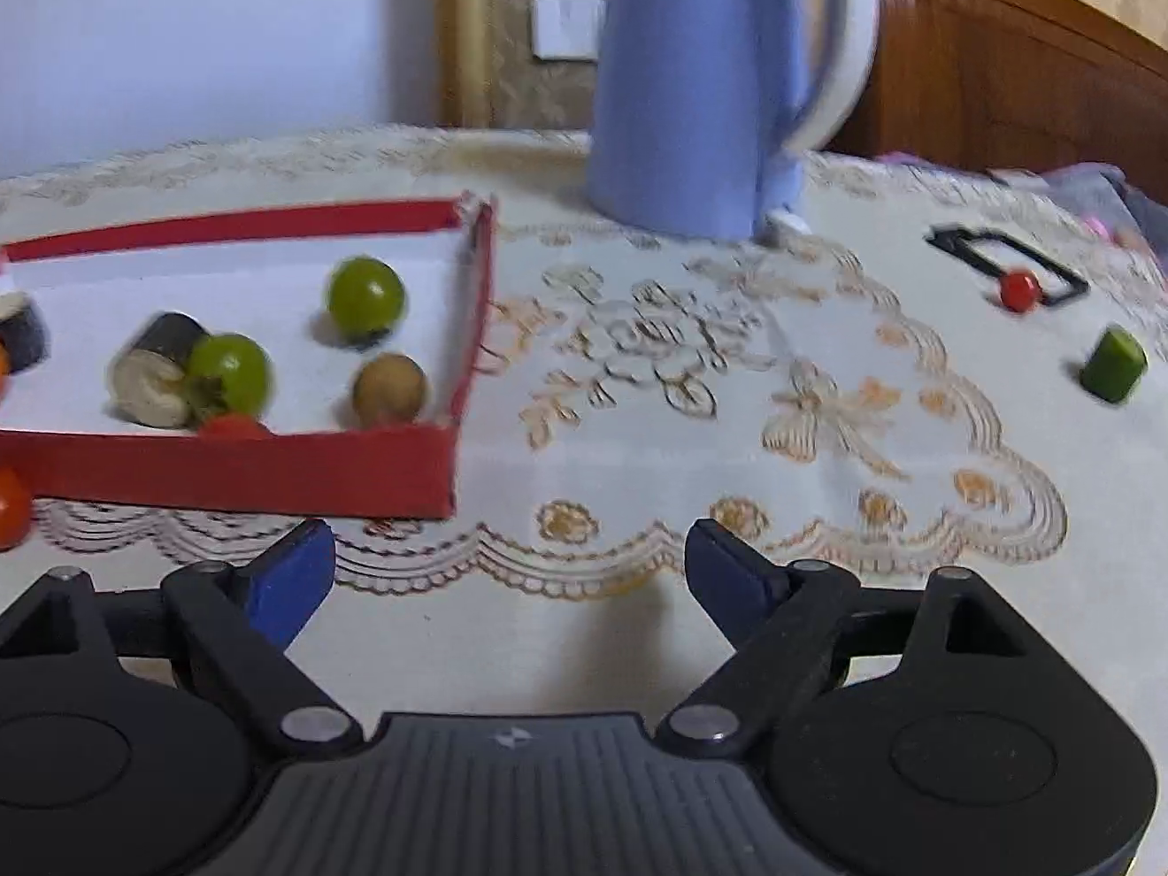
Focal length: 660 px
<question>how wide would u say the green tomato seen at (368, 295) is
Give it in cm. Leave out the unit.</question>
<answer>3.1</answer>
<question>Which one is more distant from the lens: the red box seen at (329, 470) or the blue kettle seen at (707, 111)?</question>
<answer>blue kettle</answer>
